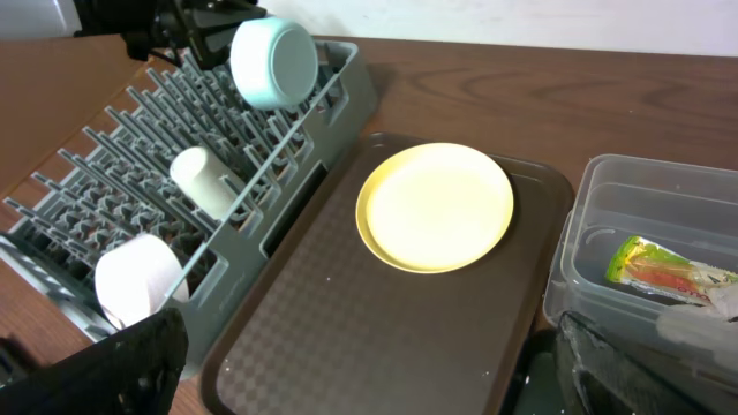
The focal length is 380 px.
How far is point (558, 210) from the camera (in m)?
0.414
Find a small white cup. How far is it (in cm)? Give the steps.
Position in the image: (140, 269)
Edge pixels: (98, 300), (176, 258)
Size in pixels = √((176 − 98)² + (300 − 258)²) = 89 px
Real size ≈ 9.8 cm
Depth = focal length × real size ÷ size in pixels = 380 × 9.8 ÷ 89 = 41.8 cm
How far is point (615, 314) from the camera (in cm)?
28.6
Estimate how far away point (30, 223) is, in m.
0.620
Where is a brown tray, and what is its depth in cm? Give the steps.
Position in the image: (358, 338)
Edge pixels: (274, 255), (525, 337)
Size in pixels = √((525 − 274)² + (337 − 255)²) = 264 px
Real size ≈ 30.0 cm
Depth = focal length × real size ÷ size in pixels = 380 × 30.0 ÷ 264 = 43.2 cm
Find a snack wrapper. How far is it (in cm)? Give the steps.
Position in the image: (647, 266)
Edge pixels: (664, 296), (679, 256)
Size in pixels = √((679 − 664)² + (296 − 256)²) = 43 px
Real size ≈ 3.8 cm
Depth = focal length × real size ÷ size in pixels = 380 × 3.8 ÷ 43 = 33.6 cm
